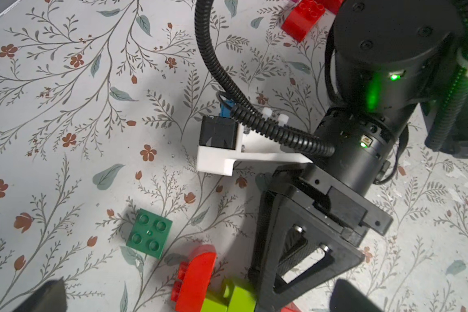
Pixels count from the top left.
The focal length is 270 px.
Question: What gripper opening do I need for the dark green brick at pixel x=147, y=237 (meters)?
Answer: about 0.031 m

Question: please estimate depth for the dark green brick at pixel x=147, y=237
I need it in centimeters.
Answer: about 23.7 cm

